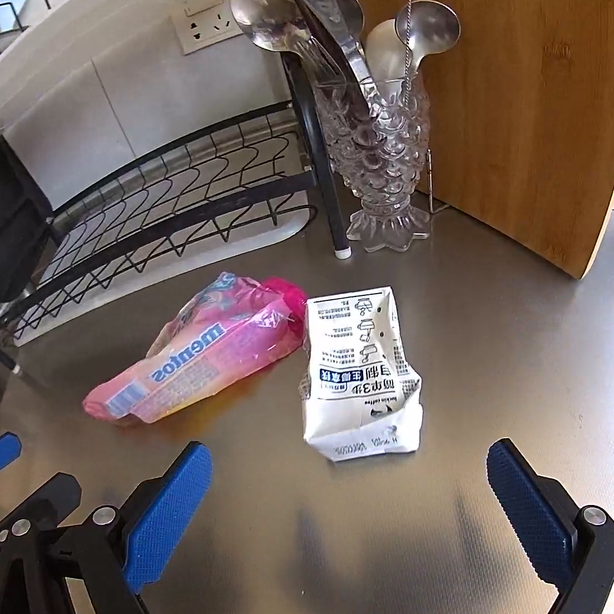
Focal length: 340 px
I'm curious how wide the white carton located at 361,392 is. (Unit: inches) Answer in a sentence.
The white carton located at 361,392 is approximately 2.1 inches in width.
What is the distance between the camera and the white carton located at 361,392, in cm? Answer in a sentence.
Relative to the camera, the white carton located at 361,392 sits at a depth of 15.8 centimetres.
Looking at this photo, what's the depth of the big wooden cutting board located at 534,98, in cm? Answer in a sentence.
The distance between the lens and the big wooden cutting board located at 534,98 is 13.4 centimetres.
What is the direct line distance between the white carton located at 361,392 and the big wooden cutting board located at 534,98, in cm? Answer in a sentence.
As the crow flies, the white carton located at 361,392 to the big wooden cutting board located at 534,98 is 19.4 centimetres.
